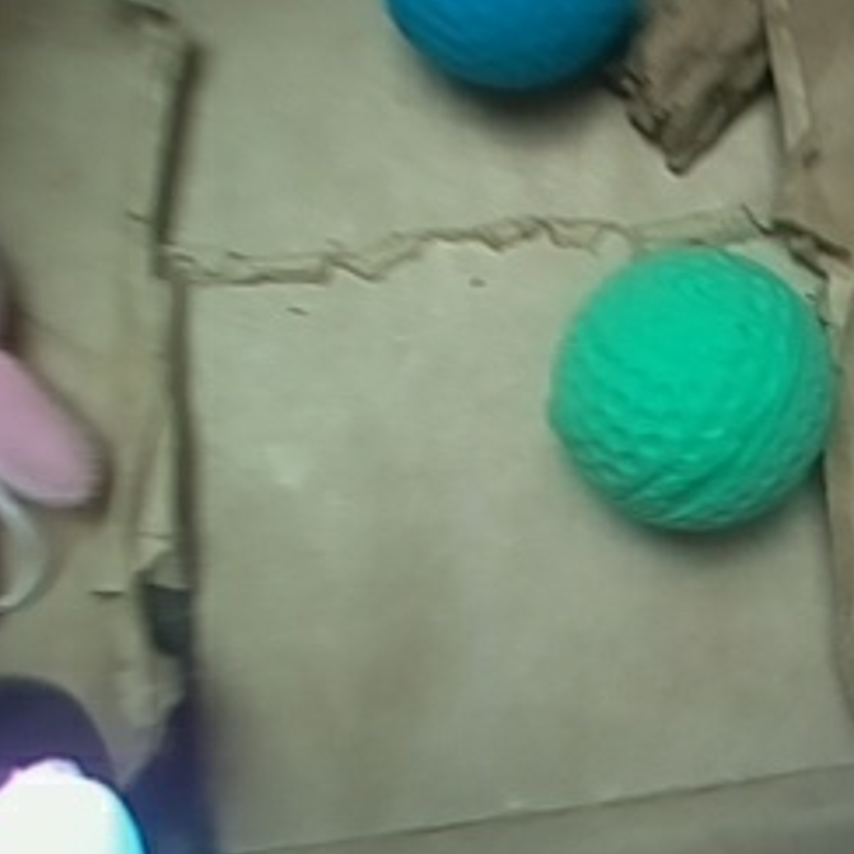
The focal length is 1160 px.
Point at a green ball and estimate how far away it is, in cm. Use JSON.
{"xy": [691, 407], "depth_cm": 15.3}
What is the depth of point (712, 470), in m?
0.156
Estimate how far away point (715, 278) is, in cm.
16.0
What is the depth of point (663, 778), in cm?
18.0
